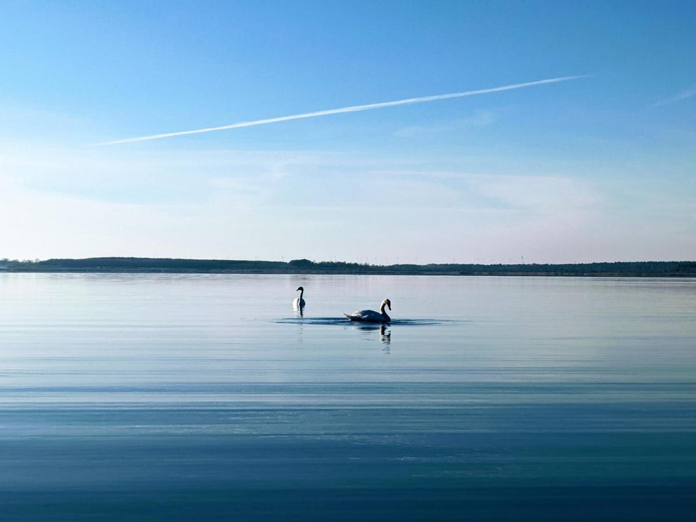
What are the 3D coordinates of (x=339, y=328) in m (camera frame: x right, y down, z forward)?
(-0.33, 2.63, 29.25)

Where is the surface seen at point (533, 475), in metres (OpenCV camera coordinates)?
(2.15, 2.48, 8.69)

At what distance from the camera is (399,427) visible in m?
11.0

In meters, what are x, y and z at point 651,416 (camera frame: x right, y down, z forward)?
(4.80, 2.47, 11.89)

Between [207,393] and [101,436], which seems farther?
[207,393]

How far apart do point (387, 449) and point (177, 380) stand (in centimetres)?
688

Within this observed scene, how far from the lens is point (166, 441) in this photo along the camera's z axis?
33.0 ft

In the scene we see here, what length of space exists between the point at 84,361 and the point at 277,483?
11.2 meters

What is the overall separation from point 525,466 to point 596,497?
1186 mm

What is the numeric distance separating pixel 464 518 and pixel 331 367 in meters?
10.2

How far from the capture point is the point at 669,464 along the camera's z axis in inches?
359

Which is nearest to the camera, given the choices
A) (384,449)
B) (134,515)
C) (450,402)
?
(134,515)

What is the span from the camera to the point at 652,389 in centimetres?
1453

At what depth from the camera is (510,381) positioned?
15422 millimetres

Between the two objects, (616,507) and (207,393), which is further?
(207,393)

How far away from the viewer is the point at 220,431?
10.7 m

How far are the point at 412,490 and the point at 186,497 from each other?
2.39 meters

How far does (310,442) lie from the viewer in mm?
10031

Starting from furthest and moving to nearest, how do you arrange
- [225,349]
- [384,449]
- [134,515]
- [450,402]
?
[225,349] → [450,402] → [384,449] → [134,515]

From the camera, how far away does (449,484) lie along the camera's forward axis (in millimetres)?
8336

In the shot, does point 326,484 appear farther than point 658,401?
No

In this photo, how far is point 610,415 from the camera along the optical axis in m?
12.0

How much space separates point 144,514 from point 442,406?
249 inches
